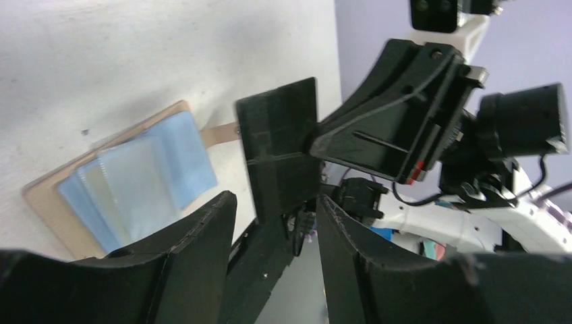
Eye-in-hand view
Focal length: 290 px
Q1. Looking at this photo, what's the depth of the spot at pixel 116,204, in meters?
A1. From the viewpoint of this photo, the spot at pixel 116,204 is 0.247 m away.

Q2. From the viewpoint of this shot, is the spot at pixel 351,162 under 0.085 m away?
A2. Nope.

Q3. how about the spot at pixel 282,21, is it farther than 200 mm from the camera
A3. Yep.

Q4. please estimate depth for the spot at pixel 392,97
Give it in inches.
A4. The spot at pixel 392,97 sits 7.6 in from the camera.

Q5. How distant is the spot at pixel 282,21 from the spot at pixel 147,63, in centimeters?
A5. Straight-line distance, the spot at pixel 147,63 to the spot at pixel 282,21: 25.8 cm.

